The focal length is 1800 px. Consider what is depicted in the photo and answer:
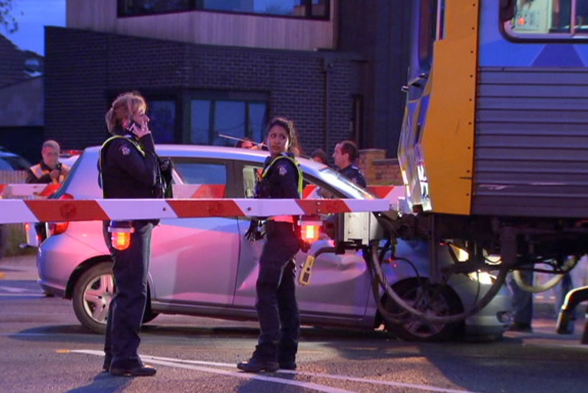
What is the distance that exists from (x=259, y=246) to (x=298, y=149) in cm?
99

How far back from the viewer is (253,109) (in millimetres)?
33208

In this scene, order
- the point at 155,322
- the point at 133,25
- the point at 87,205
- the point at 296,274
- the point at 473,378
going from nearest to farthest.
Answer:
1. the point at 87,205
2. the point at 473,378
3. the point at 296,274
4. the point at 155,322
5. the point at 133,25

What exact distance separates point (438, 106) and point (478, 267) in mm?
1855

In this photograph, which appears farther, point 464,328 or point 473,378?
point 464,328

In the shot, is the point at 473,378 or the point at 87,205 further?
the point at 473,378

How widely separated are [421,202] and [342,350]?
1782 millimetres

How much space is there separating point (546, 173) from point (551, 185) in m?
0.09

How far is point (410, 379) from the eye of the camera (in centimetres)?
1187

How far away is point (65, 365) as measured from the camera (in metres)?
12.4

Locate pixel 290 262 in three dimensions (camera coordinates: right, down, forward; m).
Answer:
(-0.02, 0.44, 11.91)

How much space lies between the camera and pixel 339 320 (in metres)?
15.6

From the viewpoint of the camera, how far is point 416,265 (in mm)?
15307

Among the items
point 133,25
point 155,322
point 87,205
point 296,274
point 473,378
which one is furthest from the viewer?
point 133,25

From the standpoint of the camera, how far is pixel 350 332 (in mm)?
17307

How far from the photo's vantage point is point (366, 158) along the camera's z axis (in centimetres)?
3048

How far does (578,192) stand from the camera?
12.0m

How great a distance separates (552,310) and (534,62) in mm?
8476

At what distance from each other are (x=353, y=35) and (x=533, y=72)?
2286cm

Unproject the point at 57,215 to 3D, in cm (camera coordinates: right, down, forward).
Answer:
(-130, 11, 986)

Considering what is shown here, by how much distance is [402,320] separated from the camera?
48.0 ft

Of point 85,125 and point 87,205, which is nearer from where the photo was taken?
point 87,205

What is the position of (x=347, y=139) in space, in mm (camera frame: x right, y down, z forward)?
(1022, -1091, 34667)
